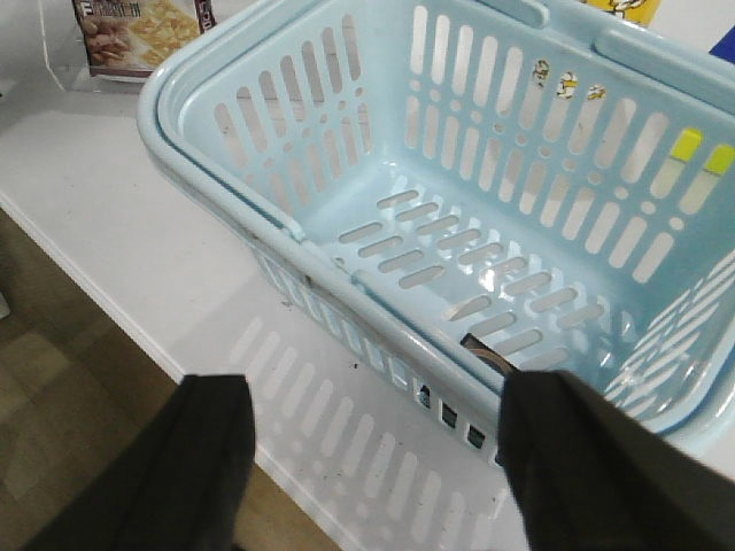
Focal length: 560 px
the surface at column 208, row 165 depth (from camera) = 28 cm.
straight-line distance the surface at column 208, row 165 to the surface at column 332, row 79 = 18 cm.
line length the surface at column 361, row 323 to the surface at column 476, row 321 = 20 cm.
3D dist the surface at column 236, row 109 to the surface at column 250, row 284 = 15 cm.
camera-nearest of the surface at column 332, row 79 and the surface at column 236, row 109 = The surface at column 236, row 109.
shallower of the surface at column 481, row 292 and the surface at column 361, row 323 = The surface at column 361, row 323.
measured depth of the surface at column 250, row 284 = 45 cm.
depth at the surface at column 476, row 321 = 42 cm.
